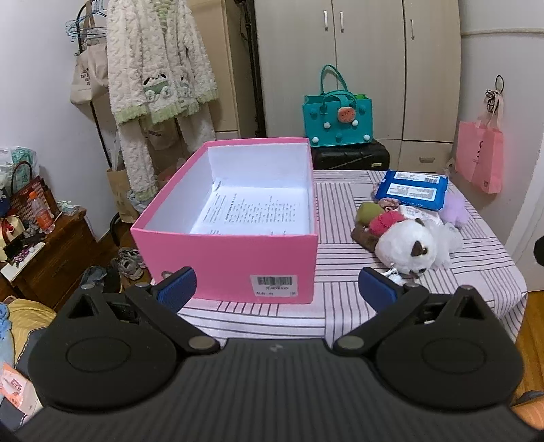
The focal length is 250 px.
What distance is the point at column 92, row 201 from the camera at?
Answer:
121.0 centimeters
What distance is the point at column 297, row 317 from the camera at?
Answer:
27.5 centimeters
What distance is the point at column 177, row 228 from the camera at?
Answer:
36.9 centimeters
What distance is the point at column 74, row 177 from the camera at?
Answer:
107.4 centimeters
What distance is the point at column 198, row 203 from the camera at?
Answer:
44.8 centimeters
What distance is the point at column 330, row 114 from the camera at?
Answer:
96.9 centimeters
